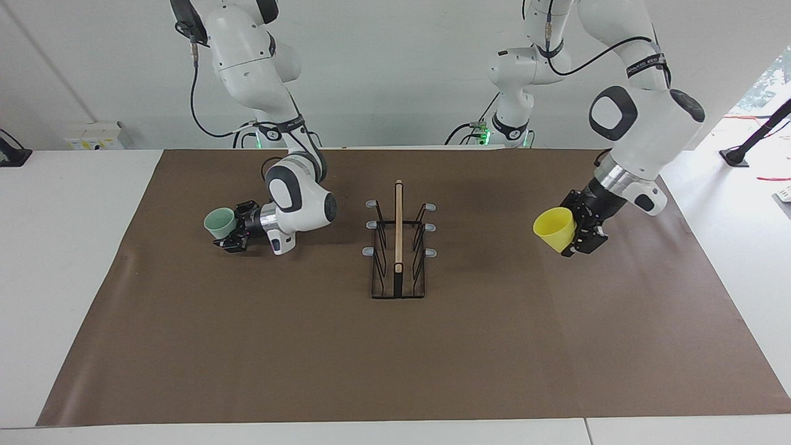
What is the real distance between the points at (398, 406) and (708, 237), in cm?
98.2
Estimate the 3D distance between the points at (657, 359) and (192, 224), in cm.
121.8
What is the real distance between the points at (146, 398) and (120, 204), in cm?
57.8
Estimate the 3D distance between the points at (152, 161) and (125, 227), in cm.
25.4
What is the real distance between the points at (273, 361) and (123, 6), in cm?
147.7
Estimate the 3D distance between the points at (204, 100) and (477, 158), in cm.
133.6
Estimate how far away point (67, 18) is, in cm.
144.8
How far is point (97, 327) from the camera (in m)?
0.882
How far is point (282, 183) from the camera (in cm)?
83.6
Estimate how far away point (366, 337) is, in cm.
88.3
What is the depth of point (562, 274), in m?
0.987
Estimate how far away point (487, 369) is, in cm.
84.7
